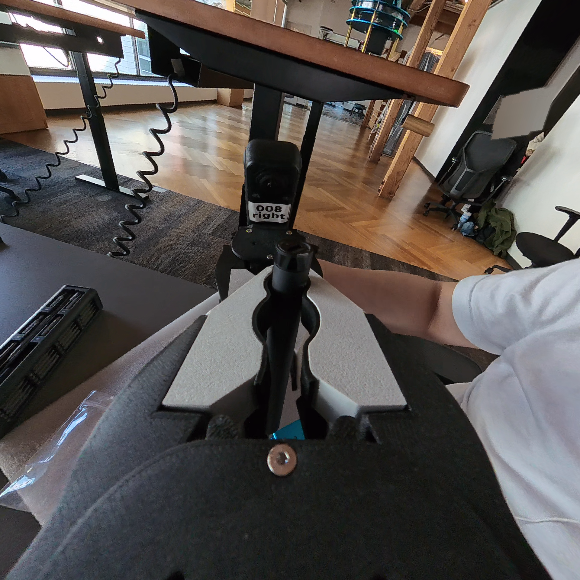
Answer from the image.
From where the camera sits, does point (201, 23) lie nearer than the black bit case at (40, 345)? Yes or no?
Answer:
no
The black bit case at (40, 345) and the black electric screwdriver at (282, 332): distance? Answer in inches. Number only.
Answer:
11.2
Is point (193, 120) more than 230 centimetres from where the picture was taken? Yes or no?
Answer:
yes
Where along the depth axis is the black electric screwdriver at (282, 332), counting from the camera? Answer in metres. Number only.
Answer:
0.124
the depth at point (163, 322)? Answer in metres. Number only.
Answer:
0.344
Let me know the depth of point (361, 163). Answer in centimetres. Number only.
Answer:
481.6
